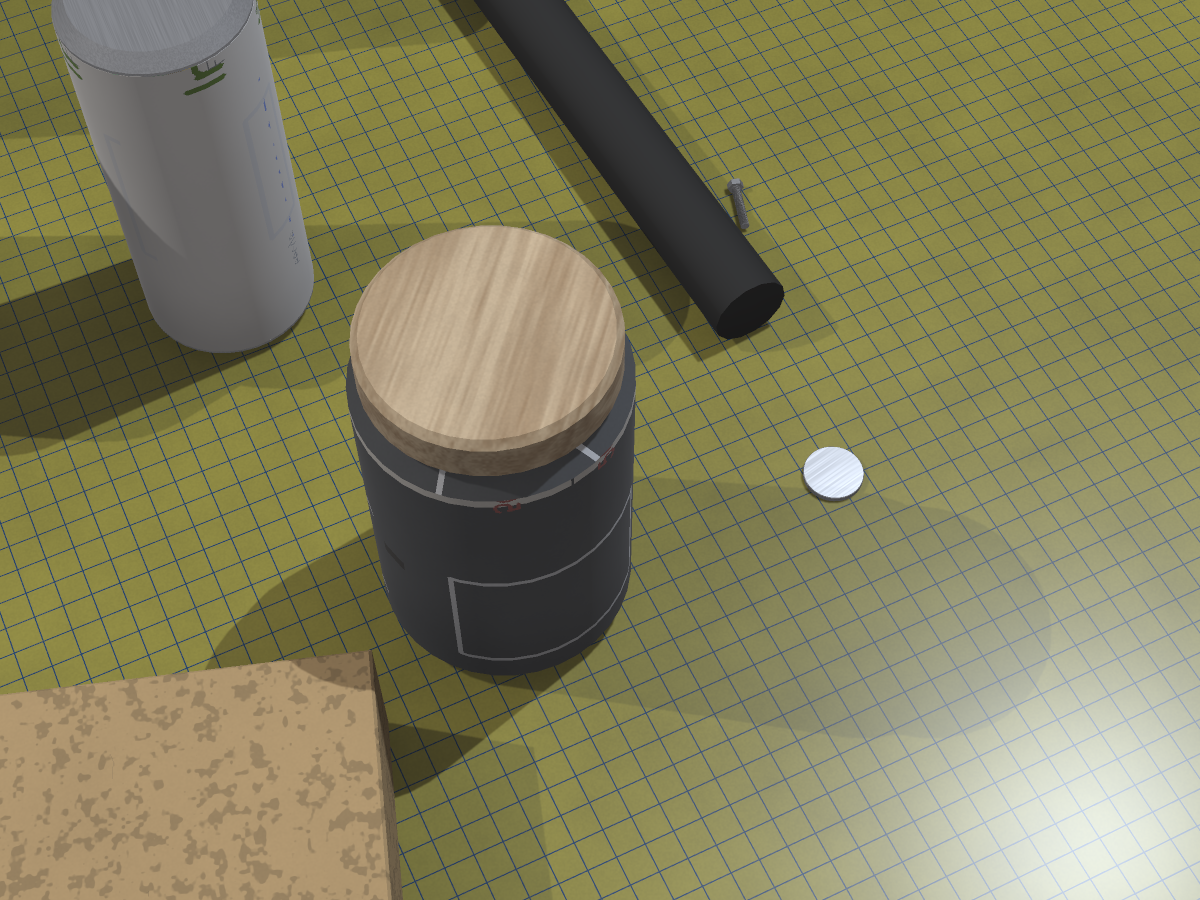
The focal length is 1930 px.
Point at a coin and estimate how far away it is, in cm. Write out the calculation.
Position in the image: (833, 473)
Opposite edges: (803, 474), (863, 474)
Span in pixels = 863 − 803 = 60 px
Real span ≈ 1.8 cm
Depth = focal length × real span ÷ span in pixels = 1930 × 1.8 ÷ 60 = 57.9 cm
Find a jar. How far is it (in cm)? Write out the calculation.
Position in the image: (496, 445)
Opposite edges: (357, 450), (633, 450)
Span in pixels = 633 − 357 = 276 px
Real span ≈ 6.9 cm
Depth = focal length × real span ÷ span in pixels = 1930 × 6.9 ÷ 276 = 48.2 cm
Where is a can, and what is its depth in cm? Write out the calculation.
Position in the image: (194, 162)
Opposite edges: (107, 184), (287, 146)
Span in pixels = √((287 − 107)² + (184 − 146)²) = 184 px
Real span ≈ 5.1 cm
Depth = focal length × real span ÷ span in pixels = 1930 × 5.1 ÷ 184 = 53.5 cm
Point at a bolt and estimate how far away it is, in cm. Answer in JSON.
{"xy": [739, 201], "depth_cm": 63.5}
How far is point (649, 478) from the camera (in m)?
0.58
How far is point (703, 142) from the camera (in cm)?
65.3
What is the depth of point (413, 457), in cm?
45.8
